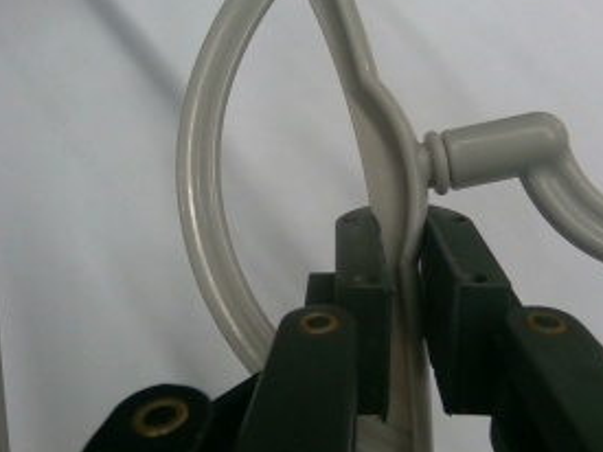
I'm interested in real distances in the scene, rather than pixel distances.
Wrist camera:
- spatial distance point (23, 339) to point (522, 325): 20.0 cm.
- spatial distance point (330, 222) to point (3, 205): 14.3 cm.
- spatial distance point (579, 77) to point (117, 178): 25.0 cm.
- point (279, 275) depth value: 21.2 cm.
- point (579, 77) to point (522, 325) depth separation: 18.9 cm.
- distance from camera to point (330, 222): 22.1 cm.
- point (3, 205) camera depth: 22.2 cm.
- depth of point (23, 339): 20.2 cm.
